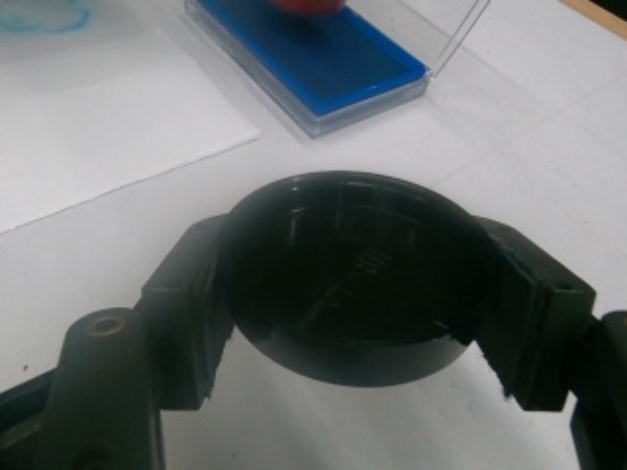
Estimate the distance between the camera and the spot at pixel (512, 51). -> 312mm.
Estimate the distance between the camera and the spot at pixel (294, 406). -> 142mm.
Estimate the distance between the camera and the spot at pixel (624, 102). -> 295mm.
